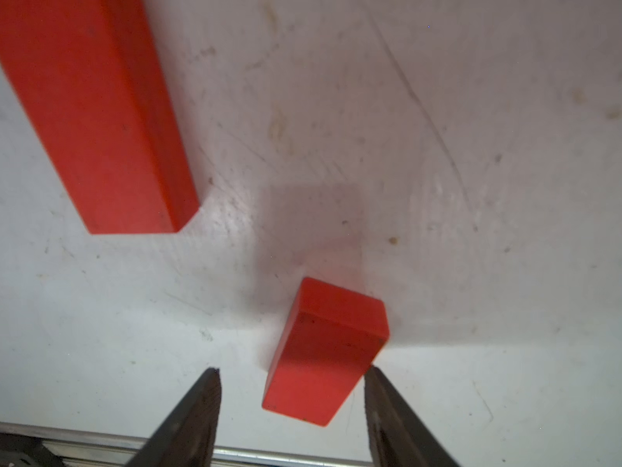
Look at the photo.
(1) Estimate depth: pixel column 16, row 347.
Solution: Approx. 0.135 metres
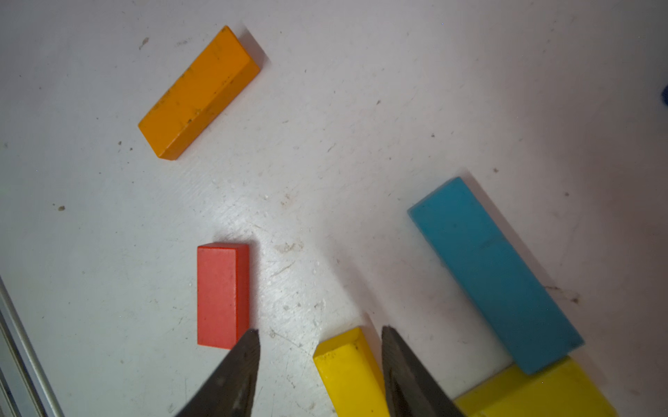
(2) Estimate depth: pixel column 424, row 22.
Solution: Approx. 0.135 metres
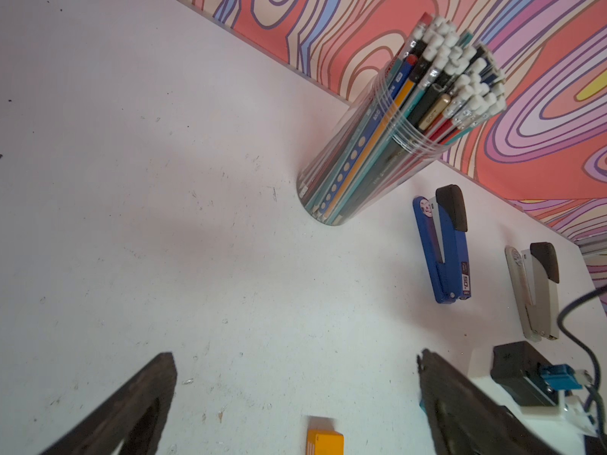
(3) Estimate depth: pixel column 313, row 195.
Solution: Approx. 0.280 metres
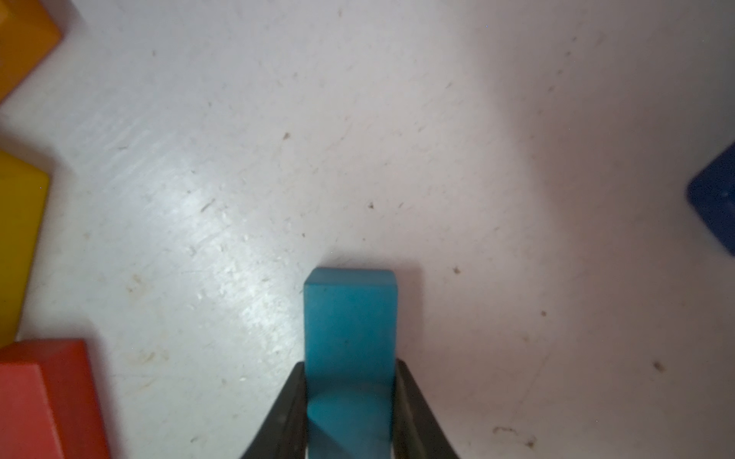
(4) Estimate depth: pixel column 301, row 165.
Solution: Approx. 0.089 metres
